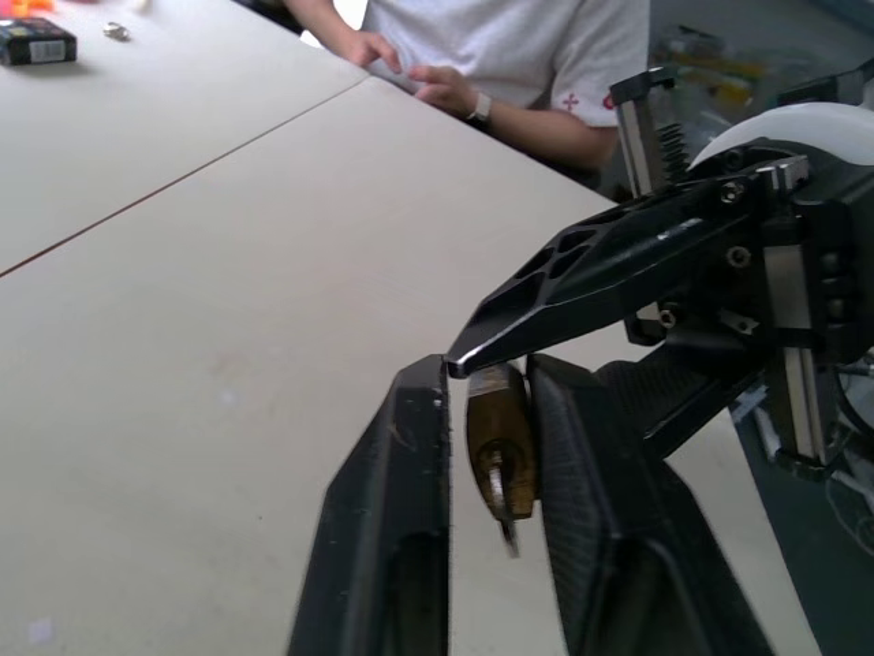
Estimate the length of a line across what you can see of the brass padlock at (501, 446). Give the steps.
True span ≈ 2.5 cm
Edge pixels: (489, 370), (514, 519)
Span in the image = sqrt((514 - 489)^2 + (519 - 370)^2) = 151 px
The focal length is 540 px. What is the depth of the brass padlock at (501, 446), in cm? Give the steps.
Distance from the camera = focal length * true span / span in the image = 540 * 2.5 / 151 = 8.9 cm
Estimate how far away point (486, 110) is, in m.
0.77
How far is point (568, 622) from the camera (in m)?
0.07
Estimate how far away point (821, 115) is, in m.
0.12
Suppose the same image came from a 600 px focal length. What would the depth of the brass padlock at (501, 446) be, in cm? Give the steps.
Distance from the camera = focal length * true span / span in the image = 600 * 2.5 / 151 = 9.9 cm
